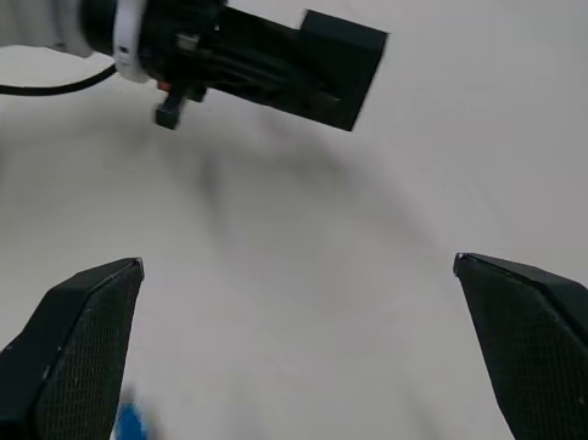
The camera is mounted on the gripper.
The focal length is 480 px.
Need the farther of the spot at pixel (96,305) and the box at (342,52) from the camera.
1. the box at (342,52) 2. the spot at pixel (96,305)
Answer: 1. the box at (342,52)
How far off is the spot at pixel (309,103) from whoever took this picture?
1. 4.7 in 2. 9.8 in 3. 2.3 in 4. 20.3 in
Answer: 2. 9.8 in
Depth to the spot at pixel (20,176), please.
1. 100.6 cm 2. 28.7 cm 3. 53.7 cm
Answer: 2. 28.7 cm
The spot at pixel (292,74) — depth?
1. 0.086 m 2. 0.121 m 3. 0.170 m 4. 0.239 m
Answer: 4. 0.239 m
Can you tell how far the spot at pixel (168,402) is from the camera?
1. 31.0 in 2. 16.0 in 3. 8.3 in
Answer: 3. 8.3 in
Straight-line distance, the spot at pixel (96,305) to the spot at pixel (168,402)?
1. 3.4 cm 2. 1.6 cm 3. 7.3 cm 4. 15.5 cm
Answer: 4. 15.5 cm
